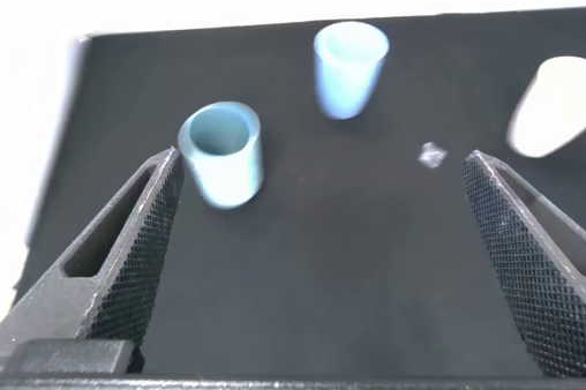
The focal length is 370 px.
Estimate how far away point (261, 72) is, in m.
0.554
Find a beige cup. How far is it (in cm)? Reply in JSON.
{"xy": [564, 105], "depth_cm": 39.3}
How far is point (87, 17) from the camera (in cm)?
59.0
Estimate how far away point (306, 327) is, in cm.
35.4
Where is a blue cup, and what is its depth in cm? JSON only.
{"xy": [347, 68], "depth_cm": 41.2}
